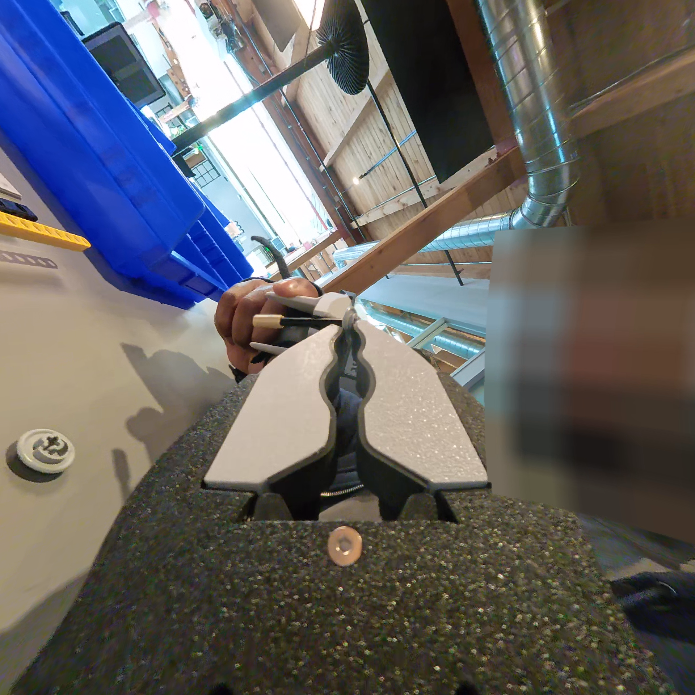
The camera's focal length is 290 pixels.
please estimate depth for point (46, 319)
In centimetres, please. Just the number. 15.9
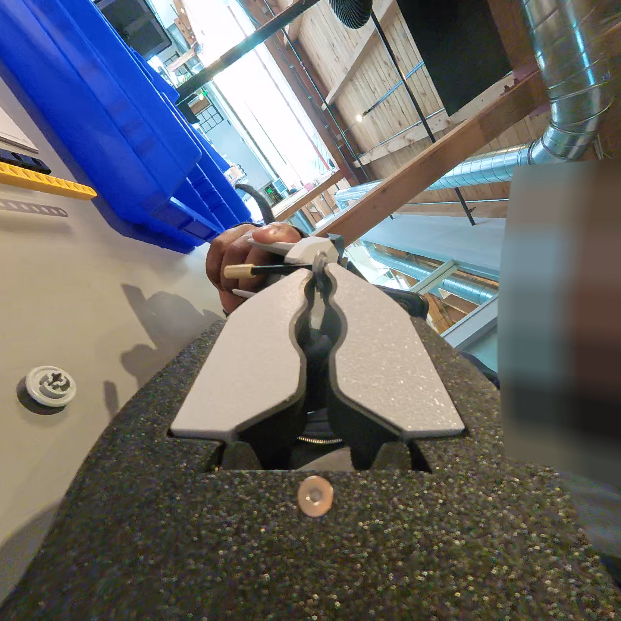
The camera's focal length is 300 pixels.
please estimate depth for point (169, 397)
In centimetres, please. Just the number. 7.3
